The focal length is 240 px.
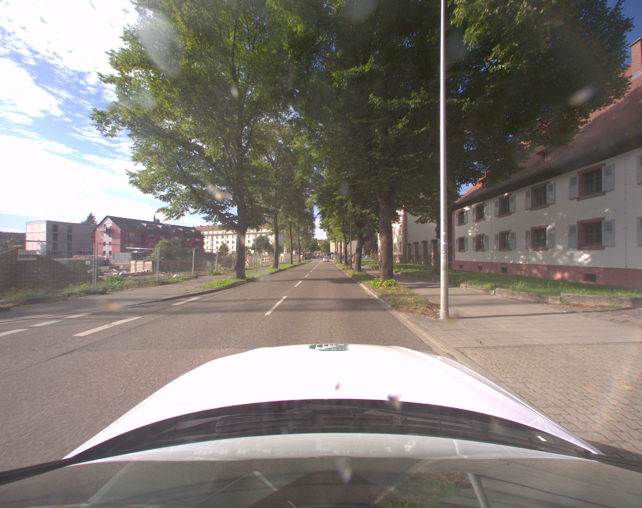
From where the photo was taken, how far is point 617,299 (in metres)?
6.16

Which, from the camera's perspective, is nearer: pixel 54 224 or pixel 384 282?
pixel 384 282

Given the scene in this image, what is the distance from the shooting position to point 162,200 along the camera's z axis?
14009 millimetres

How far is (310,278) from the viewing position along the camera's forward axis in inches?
690

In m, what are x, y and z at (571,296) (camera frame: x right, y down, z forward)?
(6.87, 1.20, 6.70)

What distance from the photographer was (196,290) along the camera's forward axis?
35.2 feet

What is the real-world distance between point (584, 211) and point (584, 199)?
0.72m

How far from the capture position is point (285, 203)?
80.2 feet

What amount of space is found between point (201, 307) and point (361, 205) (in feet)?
52.3

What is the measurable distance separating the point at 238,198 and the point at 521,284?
1506cm

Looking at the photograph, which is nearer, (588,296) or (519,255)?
(588,296)

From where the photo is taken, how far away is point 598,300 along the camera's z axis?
635 centimetres

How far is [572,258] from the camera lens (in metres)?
14.7

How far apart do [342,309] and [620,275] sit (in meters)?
15.5

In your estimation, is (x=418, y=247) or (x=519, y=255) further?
(x=418, y=247)

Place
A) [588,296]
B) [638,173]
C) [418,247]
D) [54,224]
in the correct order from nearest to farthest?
[588,296], [638,173], [418,247], [54,224]

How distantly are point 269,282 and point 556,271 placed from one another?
18676 mm

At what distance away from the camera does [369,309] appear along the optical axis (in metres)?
7.01

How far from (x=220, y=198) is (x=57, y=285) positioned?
897 centimetres

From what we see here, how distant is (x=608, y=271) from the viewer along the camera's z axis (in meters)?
12.8

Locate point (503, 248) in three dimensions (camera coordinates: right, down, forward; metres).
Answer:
(15.24, -0.36, 20.59)

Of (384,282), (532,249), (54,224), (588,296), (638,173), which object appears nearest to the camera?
(588,296)

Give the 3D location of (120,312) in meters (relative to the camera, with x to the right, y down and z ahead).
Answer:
(-5.85, 1.70, 6.87)
